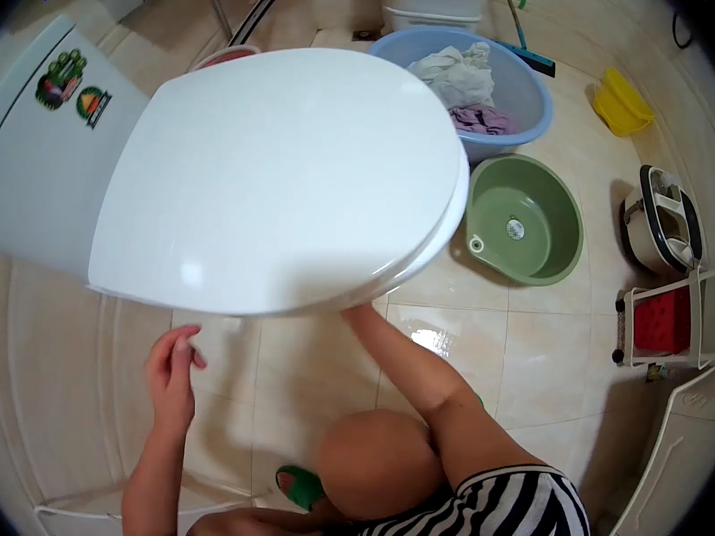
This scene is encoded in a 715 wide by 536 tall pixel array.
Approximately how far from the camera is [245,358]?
618 millimetres

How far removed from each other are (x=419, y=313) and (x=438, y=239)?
0.404 metres

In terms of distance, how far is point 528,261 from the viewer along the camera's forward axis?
61.0 centimetres

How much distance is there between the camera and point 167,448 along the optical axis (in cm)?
20.4

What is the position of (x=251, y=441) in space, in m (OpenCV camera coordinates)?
(-0.268, 0.451, 0.570)

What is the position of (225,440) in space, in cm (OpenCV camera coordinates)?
(-35.4, 47.4, 57.9)

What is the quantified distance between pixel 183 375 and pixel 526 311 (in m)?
0.698

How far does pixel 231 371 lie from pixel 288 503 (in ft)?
1.273

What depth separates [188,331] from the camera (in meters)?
0.251

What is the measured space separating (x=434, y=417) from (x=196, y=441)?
27.78 inches

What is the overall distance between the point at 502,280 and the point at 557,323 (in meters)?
0.192

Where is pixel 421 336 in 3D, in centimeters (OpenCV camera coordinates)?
(14.5, 15.6, 60.0)

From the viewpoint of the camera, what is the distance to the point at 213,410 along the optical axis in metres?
0.606

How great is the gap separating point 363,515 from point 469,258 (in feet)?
1.871

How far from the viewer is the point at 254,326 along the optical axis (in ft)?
2.056

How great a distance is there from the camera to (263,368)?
1.994ft

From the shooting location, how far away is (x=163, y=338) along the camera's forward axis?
0.768ft

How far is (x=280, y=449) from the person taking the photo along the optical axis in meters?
0.554
